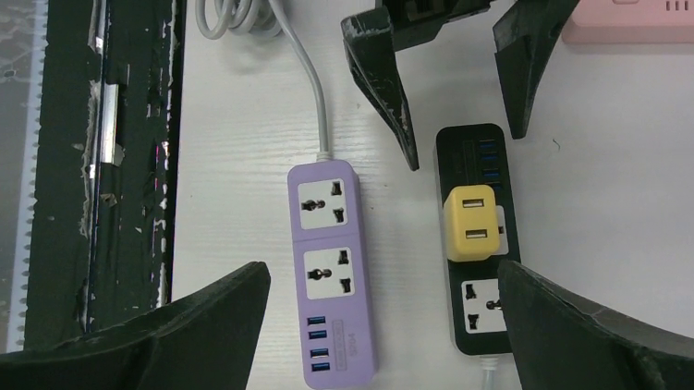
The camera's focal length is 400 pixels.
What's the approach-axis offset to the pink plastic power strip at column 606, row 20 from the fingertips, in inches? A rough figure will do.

9 inches

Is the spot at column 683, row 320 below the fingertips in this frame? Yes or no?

yes

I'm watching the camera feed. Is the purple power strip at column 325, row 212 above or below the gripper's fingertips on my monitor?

above

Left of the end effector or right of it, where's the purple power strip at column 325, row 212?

left

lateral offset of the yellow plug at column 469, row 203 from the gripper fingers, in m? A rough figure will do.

0.05 meters to the right

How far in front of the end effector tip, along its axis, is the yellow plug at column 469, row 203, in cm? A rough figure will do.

7 centimeters

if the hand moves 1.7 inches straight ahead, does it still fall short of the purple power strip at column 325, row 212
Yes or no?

yes

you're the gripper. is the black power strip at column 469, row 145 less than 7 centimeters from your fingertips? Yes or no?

no

